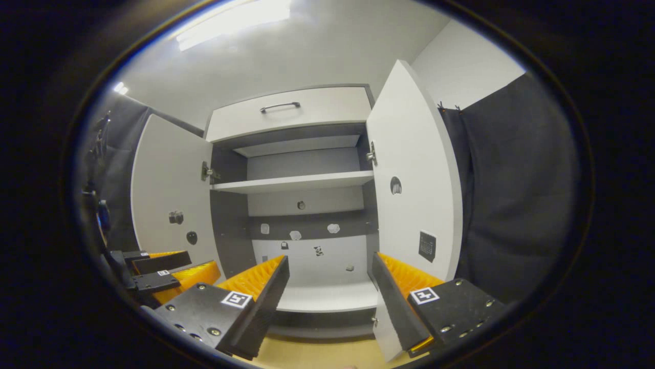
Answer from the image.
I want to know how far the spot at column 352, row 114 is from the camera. around 0.34 m
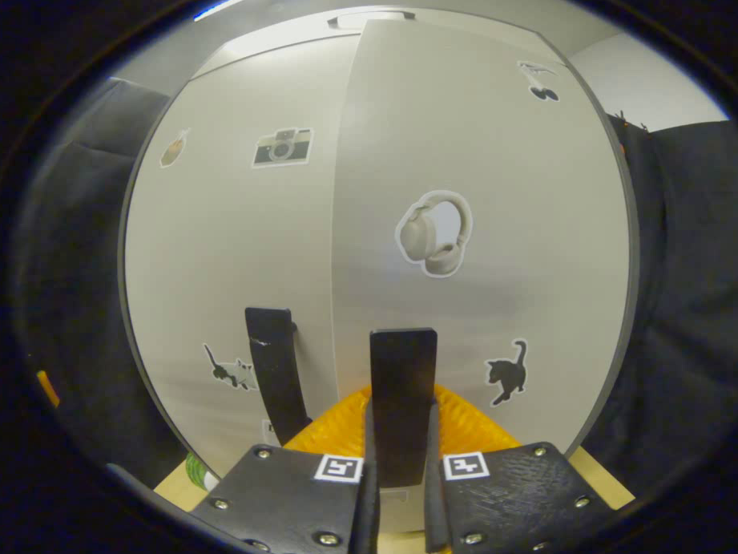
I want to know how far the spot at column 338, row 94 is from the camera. around 0.15 m
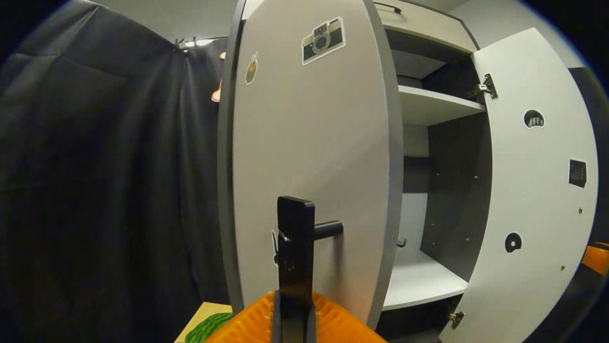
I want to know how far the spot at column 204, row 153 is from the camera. around 0.78 m
